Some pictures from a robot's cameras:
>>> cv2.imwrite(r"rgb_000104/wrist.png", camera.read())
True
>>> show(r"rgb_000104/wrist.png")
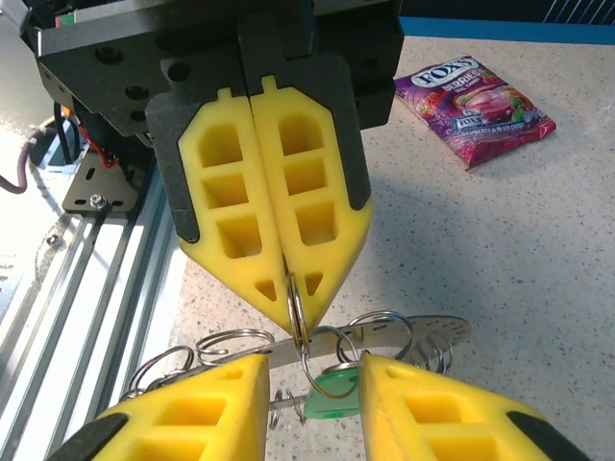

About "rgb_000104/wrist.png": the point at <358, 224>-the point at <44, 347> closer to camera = point at <358, 224>
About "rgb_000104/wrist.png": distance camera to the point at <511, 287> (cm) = 32.8
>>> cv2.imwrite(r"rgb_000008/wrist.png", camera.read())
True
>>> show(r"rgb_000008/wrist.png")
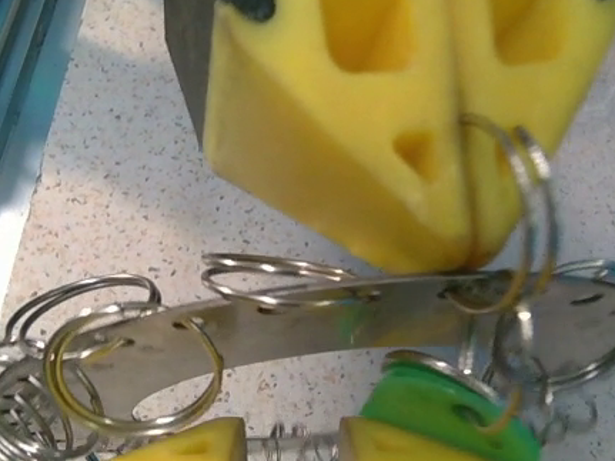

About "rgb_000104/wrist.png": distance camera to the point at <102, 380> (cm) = 27.7
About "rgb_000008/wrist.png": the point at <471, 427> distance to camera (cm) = 8.6
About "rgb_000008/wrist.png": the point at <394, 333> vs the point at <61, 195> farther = point at <61, 195>
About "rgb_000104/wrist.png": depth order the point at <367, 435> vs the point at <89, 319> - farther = point at <89, 319>
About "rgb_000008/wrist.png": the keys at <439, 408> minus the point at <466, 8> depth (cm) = 2.4
